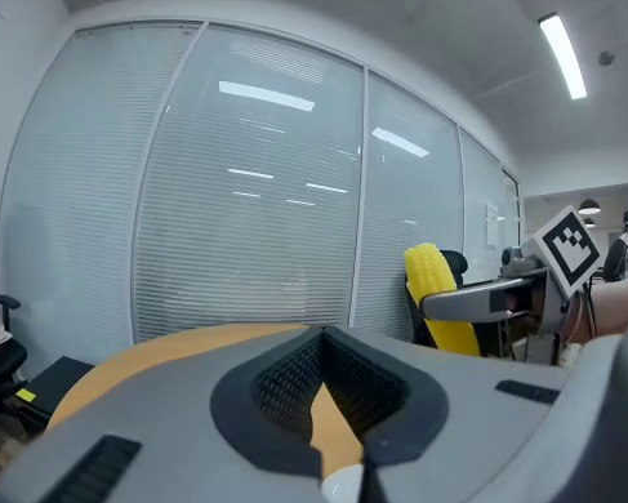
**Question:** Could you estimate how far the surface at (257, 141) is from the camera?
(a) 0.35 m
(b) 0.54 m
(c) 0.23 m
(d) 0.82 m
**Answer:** (d)

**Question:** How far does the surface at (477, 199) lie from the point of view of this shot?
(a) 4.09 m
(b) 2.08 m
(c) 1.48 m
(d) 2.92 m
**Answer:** (c)

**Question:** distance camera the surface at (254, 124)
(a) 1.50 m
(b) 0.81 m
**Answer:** (b)

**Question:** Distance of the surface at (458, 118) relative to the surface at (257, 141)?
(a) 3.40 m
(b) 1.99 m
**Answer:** (b)

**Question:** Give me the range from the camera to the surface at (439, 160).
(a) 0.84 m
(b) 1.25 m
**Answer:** (b)

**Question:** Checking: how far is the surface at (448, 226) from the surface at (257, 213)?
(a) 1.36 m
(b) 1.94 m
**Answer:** (a)

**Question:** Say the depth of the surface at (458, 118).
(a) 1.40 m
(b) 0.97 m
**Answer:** (a)

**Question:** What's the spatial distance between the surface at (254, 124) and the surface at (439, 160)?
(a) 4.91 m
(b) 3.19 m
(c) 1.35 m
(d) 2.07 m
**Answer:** (c)

